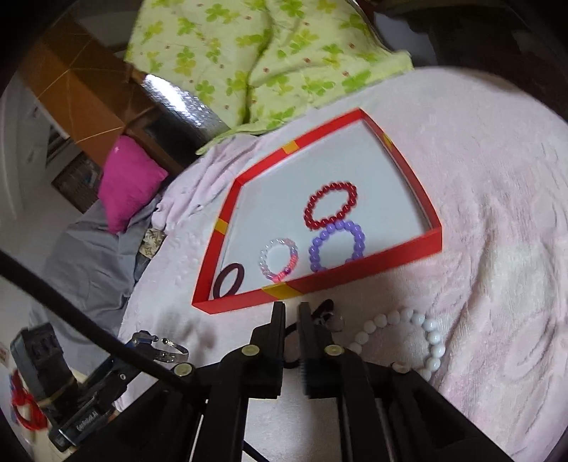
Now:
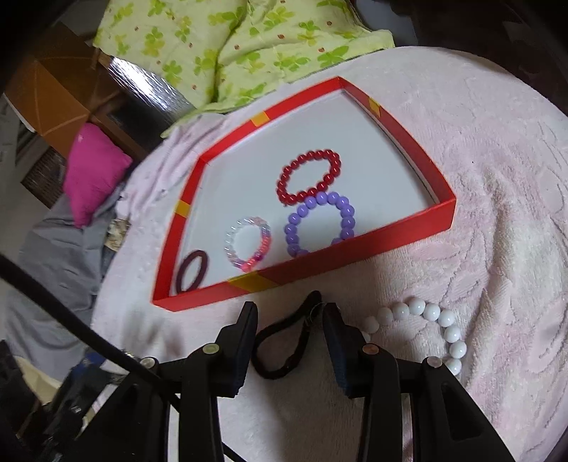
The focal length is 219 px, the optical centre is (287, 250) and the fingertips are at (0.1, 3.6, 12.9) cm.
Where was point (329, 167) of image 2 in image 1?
[348, 198]
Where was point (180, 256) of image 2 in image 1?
[218, 267]
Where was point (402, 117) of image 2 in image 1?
[412, 149]
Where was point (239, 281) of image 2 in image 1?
[270, 290]
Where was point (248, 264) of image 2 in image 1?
[278, 277]
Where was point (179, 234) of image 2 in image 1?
[219, 248]
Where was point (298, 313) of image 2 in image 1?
[312, 317]
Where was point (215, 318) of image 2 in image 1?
[248, 319]
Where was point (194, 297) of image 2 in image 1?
[229, 302]
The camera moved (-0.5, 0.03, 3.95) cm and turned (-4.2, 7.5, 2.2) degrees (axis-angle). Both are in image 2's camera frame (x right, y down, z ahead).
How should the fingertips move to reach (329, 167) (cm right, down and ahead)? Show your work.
Match in image 1: (348, 198)
Lens distortion: too large to triangulate
Estimated depth ≈ 18.0 cm
Right of the camera ≈ 3.7 cm
Down from the camera ≈ -7.3 cm
Offset = (right, down, depth) - fingertips = (3.7, -7.3, 18.0) - (0.1, 3.6, 12.9) = (3.6, -10.9, 5.1) cm
Would closing now pinch that exact spot? no
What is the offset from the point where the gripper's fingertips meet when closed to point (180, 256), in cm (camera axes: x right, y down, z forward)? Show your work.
Match in image 1: (218, 267)
Lens distortion: small
Corrected for the turn = (218, 267) rotated by (4.2, -7.5, -2.2) degrees = (186, 255)
Shift in x = 186 - 180 = 6 px, too small to triangulate
Estimated depth ≈ 23.6 cm
Right of the camera ≈ -12.7 cm
Down from the camera ≈ 0.7 cm
Offset = (right, down, depth) - fingertips = (-12.7, 0.7, 23.6) - (0.1, 3.6, 12.9) = (-12.8, -2.9, 10.7) cm
Would closing now pinch that exact spot? no
